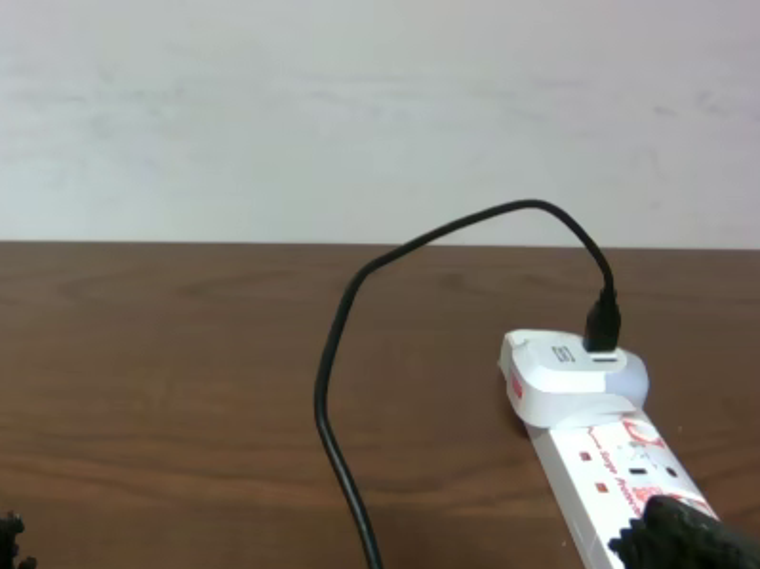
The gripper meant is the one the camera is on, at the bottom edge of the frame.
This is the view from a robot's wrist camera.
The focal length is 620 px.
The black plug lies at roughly 33.9 centimetres from the camera.
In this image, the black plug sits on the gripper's right.
